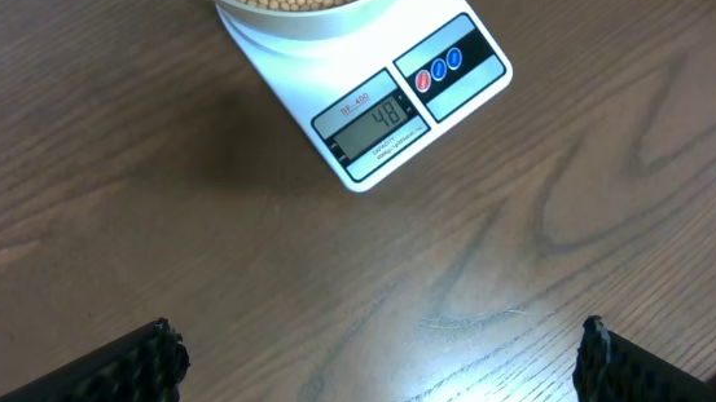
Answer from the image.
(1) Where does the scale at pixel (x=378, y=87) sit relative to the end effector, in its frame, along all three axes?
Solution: left: 0.4 centimetres, up: 1.5 centimetres, forward: 23.3 centimetres
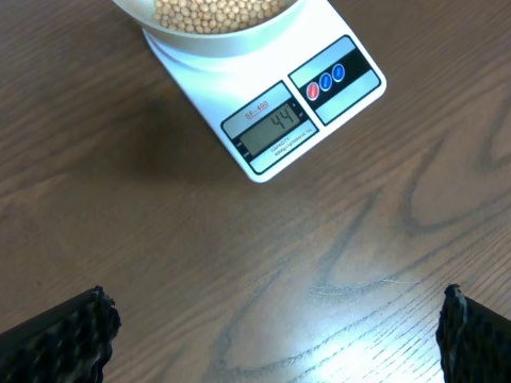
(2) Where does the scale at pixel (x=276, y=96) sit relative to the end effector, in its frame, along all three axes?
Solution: left: 0.4 centimetres, up: 1.5 centimetres, forward: 23.3 centimetres
